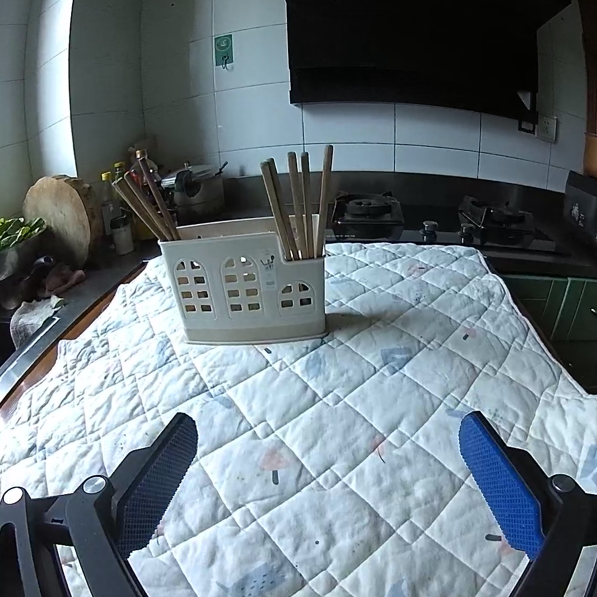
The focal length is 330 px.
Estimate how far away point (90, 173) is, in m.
0.801
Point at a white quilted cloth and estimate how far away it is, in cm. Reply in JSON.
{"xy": [367, 553], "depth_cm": 19.8}
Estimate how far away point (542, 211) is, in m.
1.113
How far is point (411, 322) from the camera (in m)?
0.455
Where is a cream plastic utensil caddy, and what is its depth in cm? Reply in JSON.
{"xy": [235, 288], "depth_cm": 38.1}
